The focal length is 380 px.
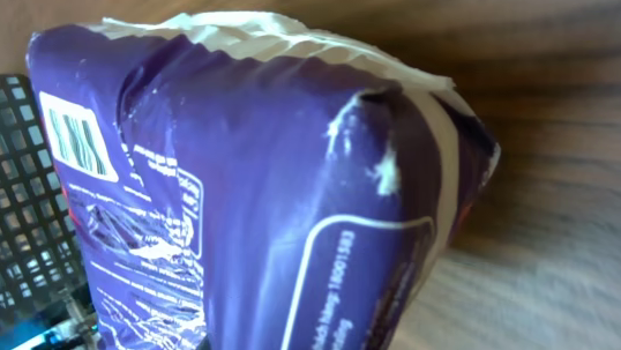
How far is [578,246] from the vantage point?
11.2 centimetres

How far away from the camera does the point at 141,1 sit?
0.822ft

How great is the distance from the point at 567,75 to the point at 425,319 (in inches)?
4.36

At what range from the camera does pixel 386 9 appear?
12.7cm

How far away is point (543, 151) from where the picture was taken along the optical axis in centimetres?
11.0

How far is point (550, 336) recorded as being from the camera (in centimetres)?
12.7

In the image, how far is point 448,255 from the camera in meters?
0.145

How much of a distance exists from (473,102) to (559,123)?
23mm

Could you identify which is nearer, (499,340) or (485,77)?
(485,77)

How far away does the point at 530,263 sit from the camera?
12.3 cm

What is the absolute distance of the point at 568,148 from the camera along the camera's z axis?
4.12 inches

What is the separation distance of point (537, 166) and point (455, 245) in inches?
1.69

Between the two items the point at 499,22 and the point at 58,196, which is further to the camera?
the point at 58,196

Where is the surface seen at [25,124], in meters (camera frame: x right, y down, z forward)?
(-0.402, -0.072, 0.500)

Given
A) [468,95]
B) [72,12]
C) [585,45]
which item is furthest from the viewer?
[72,12]

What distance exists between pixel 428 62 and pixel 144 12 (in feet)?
0.709

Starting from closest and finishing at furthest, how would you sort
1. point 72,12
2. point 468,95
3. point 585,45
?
point 585,45 → point 468,95 → point 72,12

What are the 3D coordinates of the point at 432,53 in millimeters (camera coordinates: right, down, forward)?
(39, -39, 122)

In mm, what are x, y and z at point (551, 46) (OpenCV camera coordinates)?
(62, -33, 99)

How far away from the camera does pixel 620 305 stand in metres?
0.110

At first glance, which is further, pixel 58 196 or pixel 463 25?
pixel 58 196

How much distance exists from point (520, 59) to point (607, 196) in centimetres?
4.3

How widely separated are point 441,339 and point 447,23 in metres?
0.126
